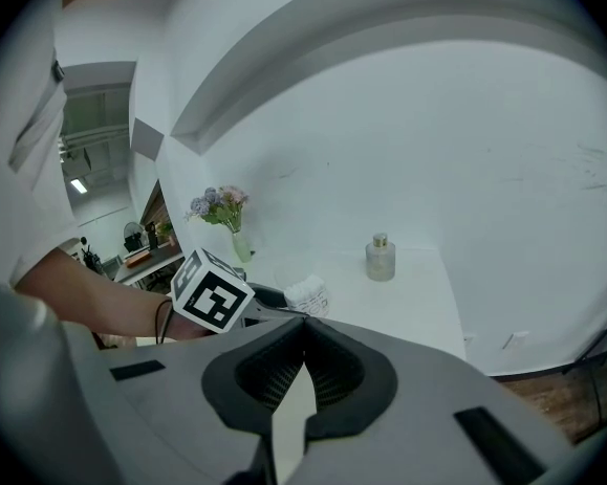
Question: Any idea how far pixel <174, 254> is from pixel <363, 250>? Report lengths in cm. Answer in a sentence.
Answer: The distance separating pixel <174, 254> and pixel <363, 250> is roughly 164.1cm.

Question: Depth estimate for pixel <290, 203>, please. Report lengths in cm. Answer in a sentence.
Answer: From where the picture was taken, pixel <290, 203> is about 59.0cm away.

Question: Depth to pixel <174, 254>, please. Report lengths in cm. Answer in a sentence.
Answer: Measured from the camera, pixel <174, 254> is 128.2cm away.

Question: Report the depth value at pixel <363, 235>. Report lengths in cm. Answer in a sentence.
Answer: Looking through the camera, pixel <363, 235> is about 48.8cm away.

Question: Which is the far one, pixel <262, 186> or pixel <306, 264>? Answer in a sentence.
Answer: Between pixel <262, 186> and pixel <306, 264>, the greater distance from the camera belongs to pixel <262, 186>.

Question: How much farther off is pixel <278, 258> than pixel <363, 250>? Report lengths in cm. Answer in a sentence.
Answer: The extra depth of pixel <278, 258> over pixel <363, 250> is 10.4cm.

